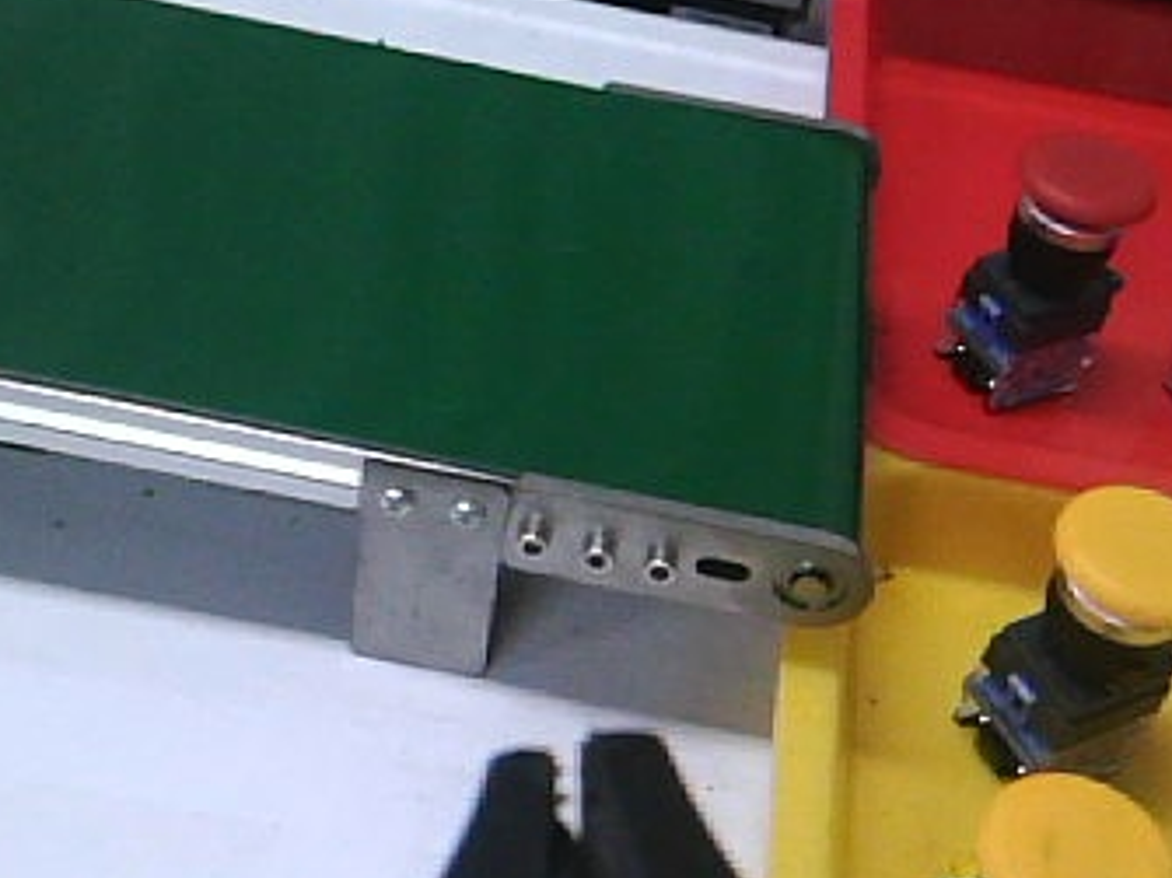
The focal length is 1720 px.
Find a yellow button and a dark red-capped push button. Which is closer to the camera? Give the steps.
Yellow button: at (1075, 865), depth: about 31.7 cm
Dark red-capped push button: at (1089, 183), depth: about 46.2 cm
Compare the depths: 31.7 < 46.2
Closer to the camera: yellow button
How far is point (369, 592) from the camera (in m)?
0.403
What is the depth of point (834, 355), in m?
0.415
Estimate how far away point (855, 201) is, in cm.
45.9
